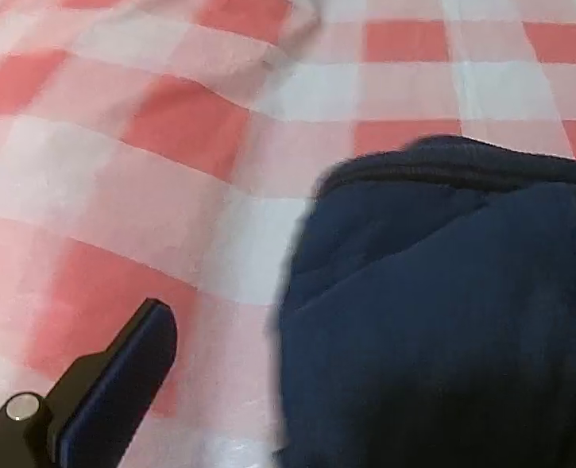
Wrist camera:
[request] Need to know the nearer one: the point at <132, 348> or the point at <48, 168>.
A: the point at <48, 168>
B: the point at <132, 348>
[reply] B
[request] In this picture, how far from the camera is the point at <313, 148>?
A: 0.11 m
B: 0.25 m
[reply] B
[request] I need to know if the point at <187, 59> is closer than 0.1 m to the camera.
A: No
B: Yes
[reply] A
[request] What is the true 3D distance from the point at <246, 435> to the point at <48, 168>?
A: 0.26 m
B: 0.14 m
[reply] B
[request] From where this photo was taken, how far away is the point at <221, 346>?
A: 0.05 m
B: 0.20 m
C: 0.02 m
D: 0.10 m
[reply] B
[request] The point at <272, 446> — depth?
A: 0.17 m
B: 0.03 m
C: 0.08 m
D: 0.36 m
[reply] A
